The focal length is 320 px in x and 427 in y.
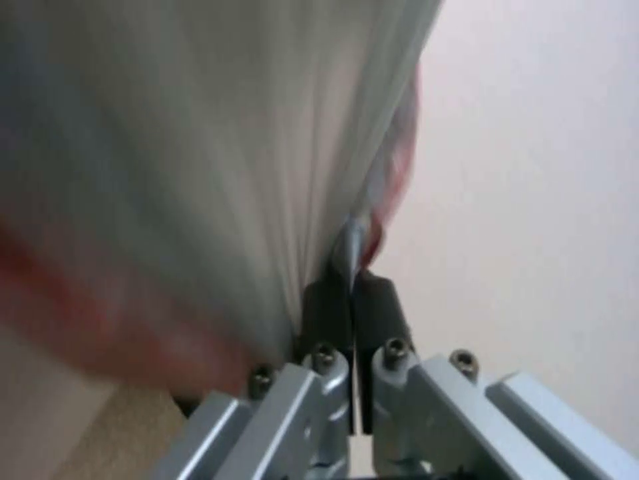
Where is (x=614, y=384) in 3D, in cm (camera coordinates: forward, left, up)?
(51.5, -48.1, -17.1)

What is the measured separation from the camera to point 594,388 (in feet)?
1.71

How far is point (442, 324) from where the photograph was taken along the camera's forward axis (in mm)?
559

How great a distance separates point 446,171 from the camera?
544 mm

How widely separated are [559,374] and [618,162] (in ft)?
0.88

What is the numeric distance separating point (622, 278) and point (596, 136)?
6.81 inches

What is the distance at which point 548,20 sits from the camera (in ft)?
1.66

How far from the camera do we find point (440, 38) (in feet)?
1.75

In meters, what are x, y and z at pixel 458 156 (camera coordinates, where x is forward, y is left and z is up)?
(0.540, -0.237, 0.108)

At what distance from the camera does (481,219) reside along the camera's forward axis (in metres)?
0.54

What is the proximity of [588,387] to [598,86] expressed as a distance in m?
0.36

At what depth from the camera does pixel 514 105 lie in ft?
1.71

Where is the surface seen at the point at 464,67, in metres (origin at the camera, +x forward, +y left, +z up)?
(0.531, -0.245, 0.216)

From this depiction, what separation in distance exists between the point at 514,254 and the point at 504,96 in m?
0.19

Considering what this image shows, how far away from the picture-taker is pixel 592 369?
52.0cm

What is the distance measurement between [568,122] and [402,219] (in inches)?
11.09

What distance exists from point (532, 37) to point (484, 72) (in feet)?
0.26

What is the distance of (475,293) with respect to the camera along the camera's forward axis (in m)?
0.55
